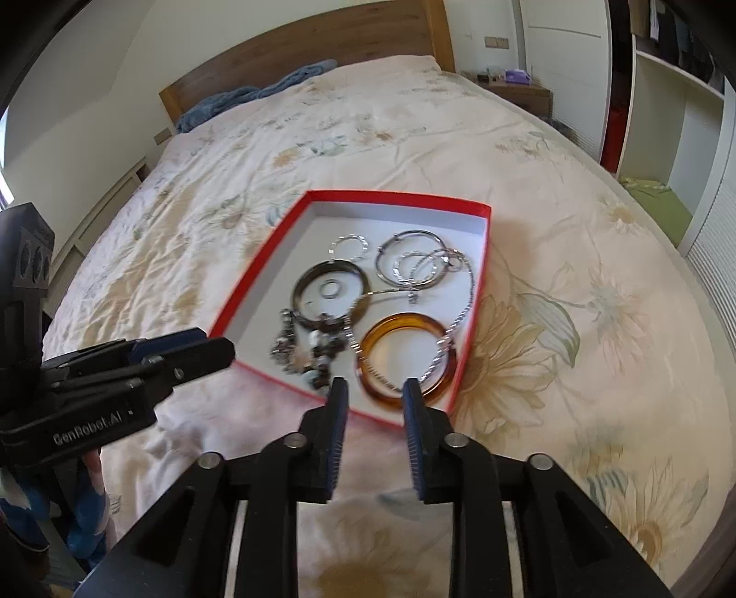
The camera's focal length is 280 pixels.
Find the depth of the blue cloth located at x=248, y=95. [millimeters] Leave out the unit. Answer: 1080
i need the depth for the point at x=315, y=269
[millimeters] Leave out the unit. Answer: 274
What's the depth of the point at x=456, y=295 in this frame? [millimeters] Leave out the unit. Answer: 234
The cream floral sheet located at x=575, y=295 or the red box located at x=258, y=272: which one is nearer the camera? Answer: cream floral sheet
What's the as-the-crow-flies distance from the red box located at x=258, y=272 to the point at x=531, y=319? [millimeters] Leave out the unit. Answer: 253
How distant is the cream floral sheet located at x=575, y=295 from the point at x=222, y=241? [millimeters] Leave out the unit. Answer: 429
